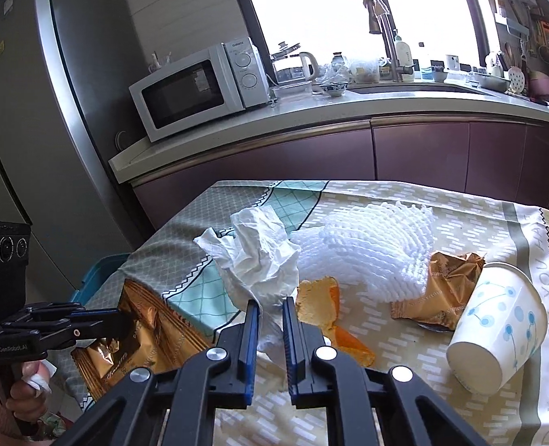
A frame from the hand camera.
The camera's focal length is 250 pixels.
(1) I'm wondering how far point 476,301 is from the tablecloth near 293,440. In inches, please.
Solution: The segment joining the tablecloth near 293,440 and point 476,301 has a length of 6.2 inches.
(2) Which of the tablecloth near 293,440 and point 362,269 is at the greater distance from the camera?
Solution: In this photo, of the tablecloth near 293,440 and point 362,269, the more distant one is point 362,269.
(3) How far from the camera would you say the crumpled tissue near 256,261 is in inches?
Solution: From the lens, the crumpled tissue near 256,261 is about 4.7 inches away.
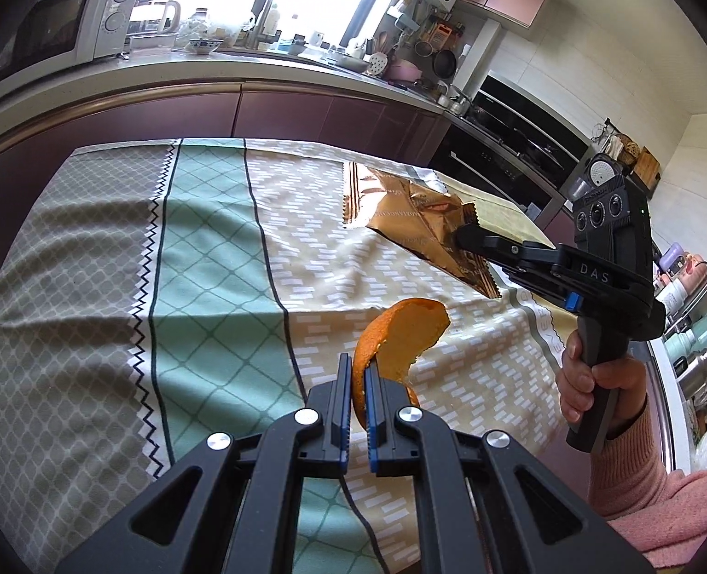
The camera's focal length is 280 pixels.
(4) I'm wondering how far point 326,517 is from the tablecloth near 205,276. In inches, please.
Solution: The segment joining the tablecloth near 205,276 and point 326,517 has a length of 6.5 inches.
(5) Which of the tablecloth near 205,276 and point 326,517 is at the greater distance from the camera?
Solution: In this photo, of the tablecloth near 205,276 and point 326,517, the more distant one is the tablecloth near 205,276.
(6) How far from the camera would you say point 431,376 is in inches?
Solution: From the lens, point 431,376 is about 7.6 inches away.
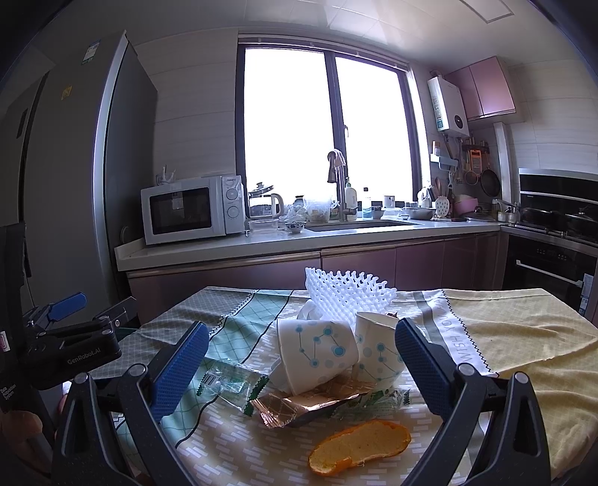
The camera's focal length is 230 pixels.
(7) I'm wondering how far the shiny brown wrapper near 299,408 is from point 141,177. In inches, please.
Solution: The segment joining point 141,177 and the shiny brown wrapper near 299,408 has a length of 47.2 inches.
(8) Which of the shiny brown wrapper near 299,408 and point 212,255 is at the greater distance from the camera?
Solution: In this photo, of the shiny brown wrapper near 299,408 and point 212,255, the more distant one is point 212,255.
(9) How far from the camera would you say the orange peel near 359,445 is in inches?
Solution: From the lens, the orange peel near 359,445 is about 5.6 inches away.
